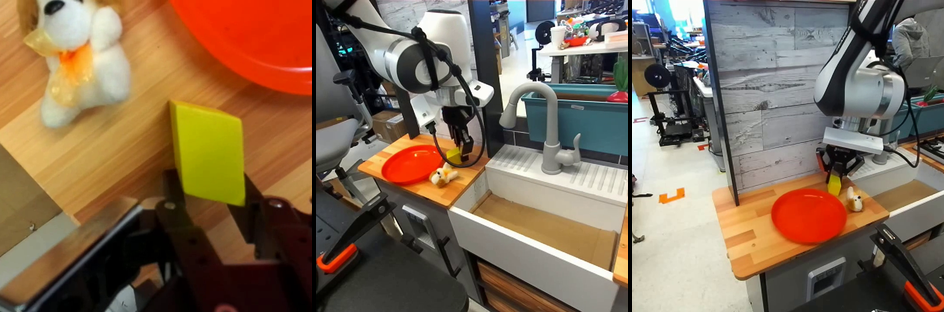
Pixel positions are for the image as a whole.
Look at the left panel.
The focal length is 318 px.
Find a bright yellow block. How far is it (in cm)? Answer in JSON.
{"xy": [210, 152], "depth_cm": 14.2}
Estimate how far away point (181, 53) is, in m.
0.160
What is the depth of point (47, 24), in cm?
11.7
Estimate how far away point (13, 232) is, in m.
0.280
